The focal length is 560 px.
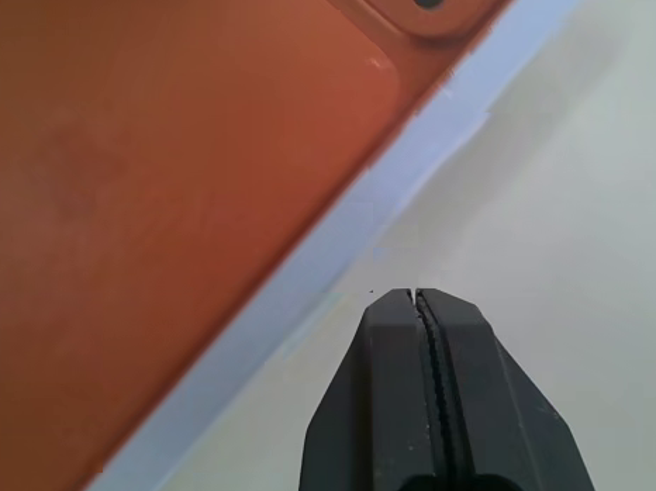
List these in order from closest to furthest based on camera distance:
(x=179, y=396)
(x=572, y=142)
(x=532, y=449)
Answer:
(x=532, y=449), (x=179, y=396), (x=572, y=142)

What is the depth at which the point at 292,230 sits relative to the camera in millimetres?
111

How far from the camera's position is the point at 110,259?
0.108m

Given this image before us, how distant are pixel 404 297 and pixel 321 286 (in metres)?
0.022

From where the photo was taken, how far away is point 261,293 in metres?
0.107

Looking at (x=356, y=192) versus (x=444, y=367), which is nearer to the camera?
(x=444, y=367)

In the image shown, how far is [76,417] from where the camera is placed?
0.333 feet

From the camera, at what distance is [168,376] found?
0.346 feet

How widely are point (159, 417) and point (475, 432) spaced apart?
62 mm

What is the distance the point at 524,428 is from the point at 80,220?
0.287 ft

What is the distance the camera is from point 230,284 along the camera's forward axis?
0.108m

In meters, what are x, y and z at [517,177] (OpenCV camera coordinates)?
(0.052, -0.018, 0.150)

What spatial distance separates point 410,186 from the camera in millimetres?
110

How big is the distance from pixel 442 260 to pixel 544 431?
0.081 metres

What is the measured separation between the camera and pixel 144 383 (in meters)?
0.105

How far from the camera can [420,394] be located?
0.216ft

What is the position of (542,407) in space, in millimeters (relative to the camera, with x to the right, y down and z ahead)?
(26, 20, 66)

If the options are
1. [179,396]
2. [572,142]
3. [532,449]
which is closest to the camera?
[532,449]

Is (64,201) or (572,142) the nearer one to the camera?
(64,201)

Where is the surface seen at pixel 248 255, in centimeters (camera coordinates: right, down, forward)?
(-1.5, 0.2, 10.9)

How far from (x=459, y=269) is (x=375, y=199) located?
43 mm

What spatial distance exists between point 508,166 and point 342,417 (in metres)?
0.105

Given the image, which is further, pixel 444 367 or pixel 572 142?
pixel 572 142
